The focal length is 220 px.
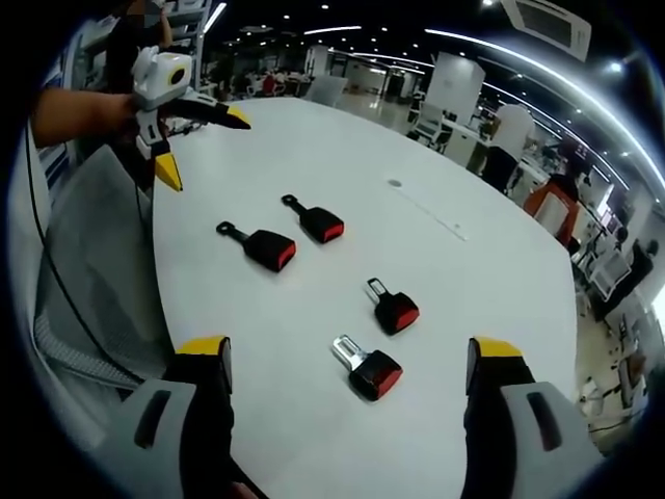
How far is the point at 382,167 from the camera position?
70.7 cm

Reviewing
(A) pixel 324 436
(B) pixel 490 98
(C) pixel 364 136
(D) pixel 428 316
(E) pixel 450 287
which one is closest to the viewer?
(A) pixel 324 436

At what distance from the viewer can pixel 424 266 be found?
1.280ft

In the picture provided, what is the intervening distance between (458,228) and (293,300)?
45.7cm

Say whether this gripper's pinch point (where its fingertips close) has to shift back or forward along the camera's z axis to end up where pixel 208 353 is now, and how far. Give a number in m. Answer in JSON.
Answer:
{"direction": "back", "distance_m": 0.066}

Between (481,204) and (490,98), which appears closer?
(481,204)

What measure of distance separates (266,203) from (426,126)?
3.45 metres

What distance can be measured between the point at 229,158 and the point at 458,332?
735mm

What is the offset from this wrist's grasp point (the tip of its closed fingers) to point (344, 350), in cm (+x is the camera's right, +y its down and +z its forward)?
(0.2, 6.5, 12.9)

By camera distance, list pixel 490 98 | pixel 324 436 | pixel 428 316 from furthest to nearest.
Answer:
pixel 490 98
pixel 428 316
pixel 324 436

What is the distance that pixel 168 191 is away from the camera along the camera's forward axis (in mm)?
419

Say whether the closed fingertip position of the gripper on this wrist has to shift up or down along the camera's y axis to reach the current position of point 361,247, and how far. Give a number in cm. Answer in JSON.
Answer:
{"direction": "up", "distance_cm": 6.4}

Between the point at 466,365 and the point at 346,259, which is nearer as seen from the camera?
the point at 466,365

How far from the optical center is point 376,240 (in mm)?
418

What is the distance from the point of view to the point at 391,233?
444 millimetres

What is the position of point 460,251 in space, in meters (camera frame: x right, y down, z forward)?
(0.276, 0.005, 0.448)

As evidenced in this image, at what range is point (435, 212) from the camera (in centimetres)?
55.1

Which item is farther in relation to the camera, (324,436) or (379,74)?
(379,74)

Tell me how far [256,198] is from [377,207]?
11.02 inches

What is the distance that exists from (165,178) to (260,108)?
1.44m

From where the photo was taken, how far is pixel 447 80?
426.3cm

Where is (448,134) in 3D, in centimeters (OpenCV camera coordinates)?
(169.5, -177.8, 280.4)

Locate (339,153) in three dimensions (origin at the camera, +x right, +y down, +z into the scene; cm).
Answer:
(0.0, -33.8, 73.0)

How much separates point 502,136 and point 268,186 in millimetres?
2456

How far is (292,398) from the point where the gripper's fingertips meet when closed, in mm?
138

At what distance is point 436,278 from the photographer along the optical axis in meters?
0.37

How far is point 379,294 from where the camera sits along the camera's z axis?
0.32m
